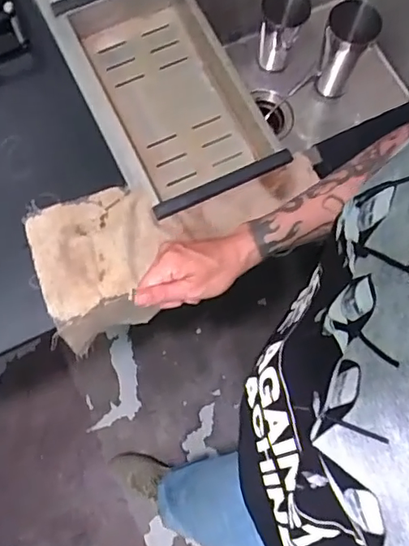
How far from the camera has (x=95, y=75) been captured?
82.0 cm

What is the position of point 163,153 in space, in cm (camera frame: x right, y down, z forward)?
(-6.0, -17.5, 79.8)

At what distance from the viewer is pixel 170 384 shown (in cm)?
156.3

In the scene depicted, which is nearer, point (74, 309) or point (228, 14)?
point (74, 309)

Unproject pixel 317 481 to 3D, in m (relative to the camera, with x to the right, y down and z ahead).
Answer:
(0.077, 0.142, 0.368)

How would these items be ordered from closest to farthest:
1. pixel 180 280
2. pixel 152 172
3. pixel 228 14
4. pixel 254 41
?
pixel 180 280, pixel 152 172, pixel 228 14, pixel 254 41

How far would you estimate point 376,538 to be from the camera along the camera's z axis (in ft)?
0.907

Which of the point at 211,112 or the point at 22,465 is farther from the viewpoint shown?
the point at 22,465

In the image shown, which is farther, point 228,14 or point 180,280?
point 228,14

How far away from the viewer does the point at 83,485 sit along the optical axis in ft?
4.876

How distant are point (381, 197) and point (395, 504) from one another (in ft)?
0.571

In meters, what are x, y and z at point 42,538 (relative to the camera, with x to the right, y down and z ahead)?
(-0.435, 0.712, 1.443)

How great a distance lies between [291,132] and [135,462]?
95.3cm

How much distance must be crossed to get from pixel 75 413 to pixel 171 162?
0.975 metres

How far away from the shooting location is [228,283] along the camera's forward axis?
1.935ft

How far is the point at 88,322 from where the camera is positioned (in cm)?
72.7

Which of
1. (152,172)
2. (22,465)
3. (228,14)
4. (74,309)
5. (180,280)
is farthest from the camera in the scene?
(22,465)

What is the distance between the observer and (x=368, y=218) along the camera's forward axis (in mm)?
339

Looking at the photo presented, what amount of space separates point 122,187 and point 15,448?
41.57 inches

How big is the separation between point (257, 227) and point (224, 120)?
291 millimetres

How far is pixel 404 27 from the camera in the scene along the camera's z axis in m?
1.011

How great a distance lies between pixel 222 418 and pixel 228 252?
3.449 feet

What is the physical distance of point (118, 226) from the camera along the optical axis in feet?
2.353
